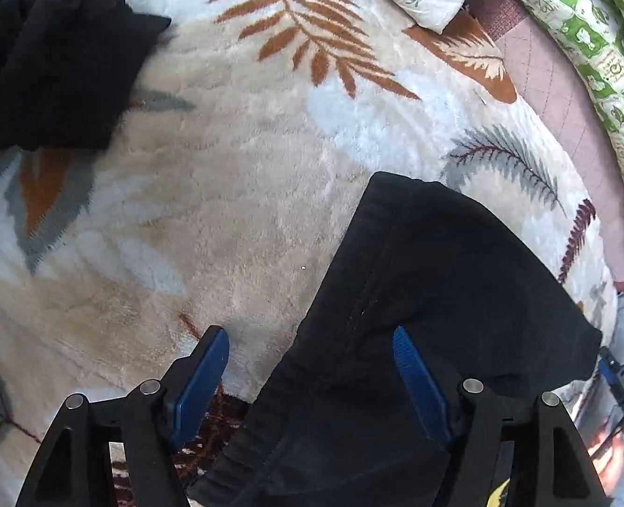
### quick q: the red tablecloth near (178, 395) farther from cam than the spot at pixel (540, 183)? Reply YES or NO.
I can't tell, because I don't see any red tablecloth.

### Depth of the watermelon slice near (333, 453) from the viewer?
No watermelon slice in view, so I can't say.

